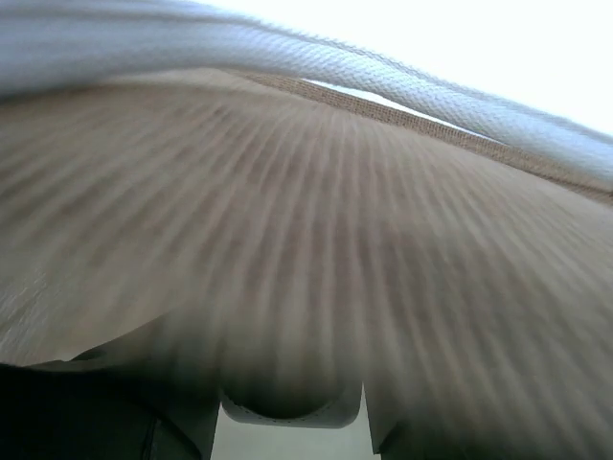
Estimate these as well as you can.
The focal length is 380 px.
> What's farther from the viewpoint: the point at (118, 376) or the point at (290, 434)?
the point at (290, 434)
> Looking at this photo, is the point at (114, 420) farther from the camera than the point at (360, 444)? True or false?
false
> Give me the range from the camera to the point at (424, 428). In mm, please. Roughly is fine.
about 60mm
